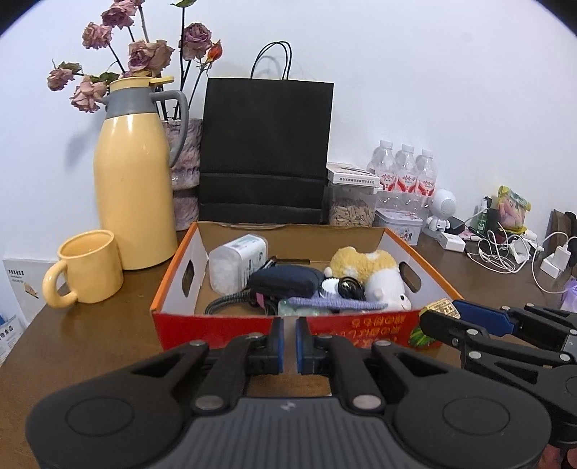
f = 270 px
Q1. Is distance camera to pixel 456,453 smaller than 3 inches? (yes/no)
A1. Yes.

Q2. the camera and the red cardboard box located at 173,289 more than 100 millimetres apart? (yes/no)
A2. Yes.

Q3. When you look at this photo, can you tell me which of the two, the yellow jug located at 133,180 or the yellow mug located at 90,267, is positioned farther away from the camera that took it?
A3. It would be the yellow jug.

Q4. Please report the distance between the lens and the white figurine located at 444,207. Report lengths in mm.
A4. Somewhere near 621 millimetres.

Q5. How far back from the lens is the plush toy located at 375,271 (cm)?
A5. Approximately 36.0 centimetres.

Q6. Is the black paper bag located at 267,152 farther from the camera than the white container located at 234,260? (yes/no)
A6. Yes.

